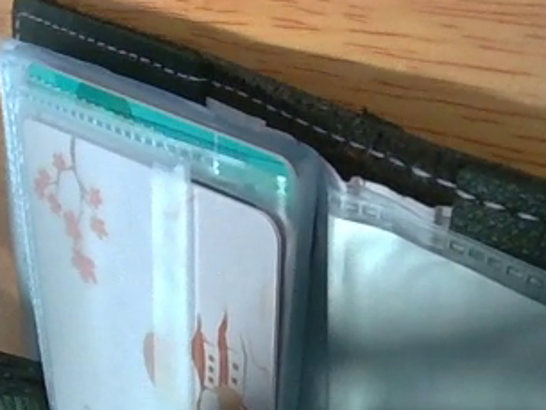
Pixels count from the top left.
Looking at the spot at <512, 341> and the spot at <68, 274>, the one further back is the spot at <68, 274>.
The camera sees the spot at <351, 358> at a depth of 8.7 cm.
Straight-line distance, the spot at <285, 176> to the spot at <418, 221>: 1.6 cm.
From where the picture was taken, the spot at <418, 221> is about 7.6 cm away.
